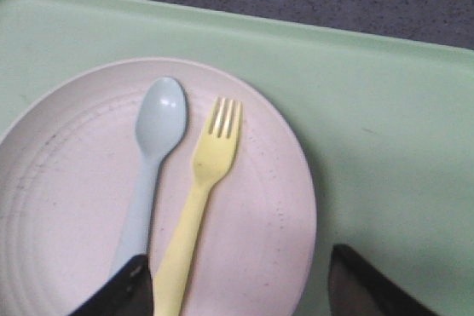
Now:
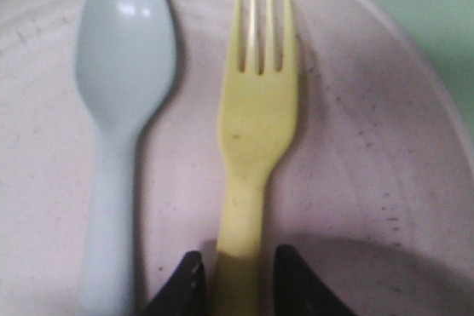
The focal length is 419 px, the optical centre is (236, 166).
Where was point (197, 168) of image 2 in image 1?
[188, 181]
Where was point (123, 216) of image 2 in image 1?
[147, 200]
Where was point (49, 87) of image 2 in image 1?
[121, 133]
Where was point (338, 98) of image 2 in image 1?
[263, 153]
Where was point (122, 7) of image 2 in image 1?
[162, 100]
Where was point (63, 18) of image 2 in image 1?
[133, 101]
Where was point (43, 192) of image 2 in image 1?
[109, 184]
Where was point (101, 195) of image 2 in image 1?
[138, 188]
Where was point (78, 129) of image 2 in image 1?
[131, 155]
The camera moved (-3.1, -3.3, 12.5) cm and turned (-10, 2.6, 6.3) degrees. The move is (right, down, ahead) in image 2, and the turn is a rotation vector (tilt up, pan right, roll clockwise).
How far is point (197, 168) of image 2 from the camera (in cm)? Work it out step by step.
In image 1: (188, 181)
Lens distortion: small
With the camera's turn undone = (188, 181) rotated by (10, -2.6, -6.3) degrees = (166, 114)
Shift in y = 114 − 168 = -54 px
Pixels from centre = 114 − 166 = -52 px
Depth = (focal length × move down − pixels from centre × move ahead) / shift = (419 × (-3.3) − (-52) × 12.5) / (-54) = (-1382.7 − (-650)) / (-54) = -732.7 / (-54) = 13.6 cm
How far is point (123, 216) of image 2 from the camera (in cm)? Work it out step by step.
In image 1: (147, 200)
Lens distortion: small
With the camera's turn undone = (147, 200) rotated by (10, -2.6, -6.3) degrees = (127, 138)
Shift in y = 138 − 216 = -78 px
Pixels from centre = 138 − 166 = -28 px
Depth = (focal length × move down − pixels from centre × move ahead) / shift = (419 × (-3.3) − (-28) × 12.5) / (-78) = (-1382.7 − (-350)) / (-78) = -1032.7 / (-78) = 13.2 cm
